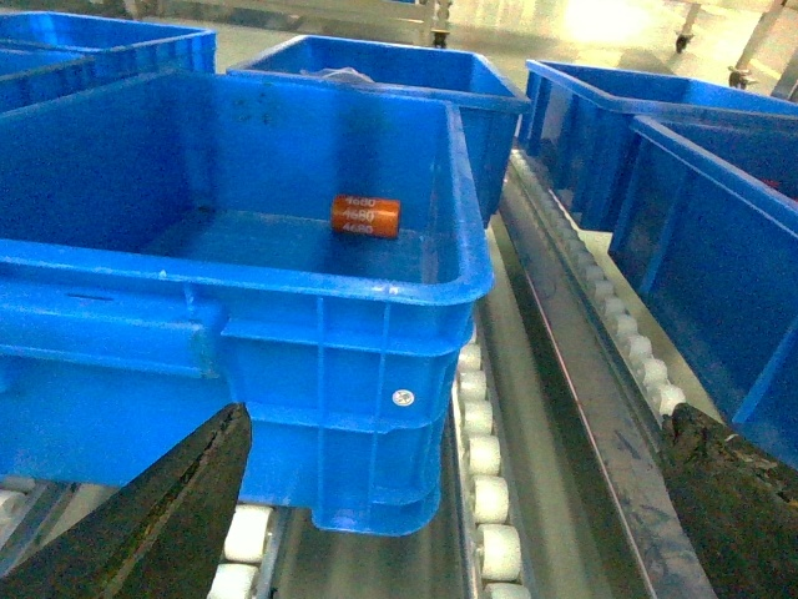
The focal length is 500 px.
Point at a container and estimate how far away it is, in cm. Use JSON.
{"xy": [249, 276], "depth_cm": 19.1}
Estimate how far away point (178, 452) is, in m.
0.082
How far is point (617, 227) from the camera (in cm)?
61.4
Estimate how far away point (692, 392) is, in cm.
47.0
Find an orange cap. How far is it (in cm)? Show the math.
Position in the image: (364, 215)
Endpoints: (331, 211), (399, 220)
Apparent size = √((399 − 331)² + (220 − 211)²) = 69 px
Real size ≈ 8.0 cm
Depth = focal length × real size ÷ apparent size = 500 × 8.0 ÷ 69 = 58.0 cm
